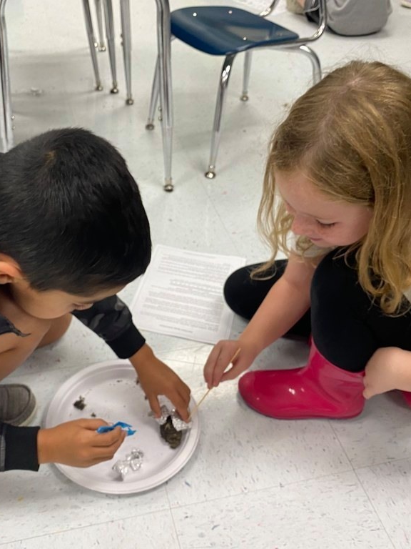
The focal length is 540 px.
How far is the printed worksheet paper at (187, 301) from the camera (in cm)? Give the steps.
Edge pixels: (134, 296), (234, 316)
True size: about 23.3 cm
Size in the image = sqrt((234 - 134)^2 + (316 - 296)^2) = 102 px
Depth = focal length * true size / size in the image = 540 * 23.3 / 102 = 123.4 cm
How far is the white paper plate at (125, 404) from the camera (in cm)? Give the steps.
Edge pixels: (42, 423), (199, 423)
True size: about 28.9 cm
Size in the image = 199 - 42 = 157 px
Depth = focal length * true size / size in the image = 540 * 28.9 / 157 = 99.4 cm
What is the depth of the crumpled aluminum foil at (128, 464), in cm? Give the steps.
Edge pixels: (114, 474), (144, 453)
True size: about 6.1 cm
Size in the image = sqrt((144 - 114)^2 + (474 - 453)^2) = 37 px
Depth = focal length * true size / size in the image = 540 * 6.1 / 37 = 89.0 cm
